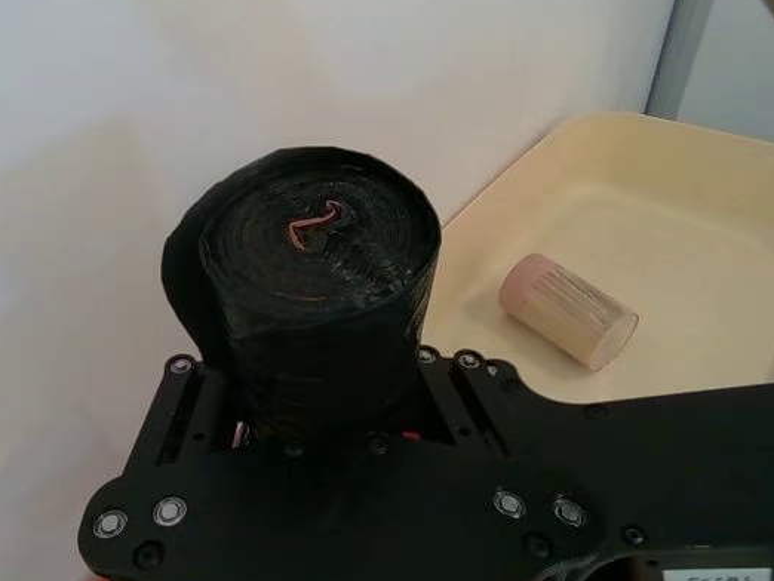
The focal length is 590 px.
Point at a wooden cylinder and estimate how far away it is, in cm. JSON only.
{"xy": [568, 311], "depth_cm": 38.9}
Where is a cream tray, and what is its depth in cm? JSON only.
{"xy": [662, 181], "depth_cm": 51.9}
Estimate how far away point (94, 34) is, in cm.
18.2
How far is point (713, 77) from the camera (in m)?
0.613
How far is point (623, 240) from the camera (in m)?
0.497
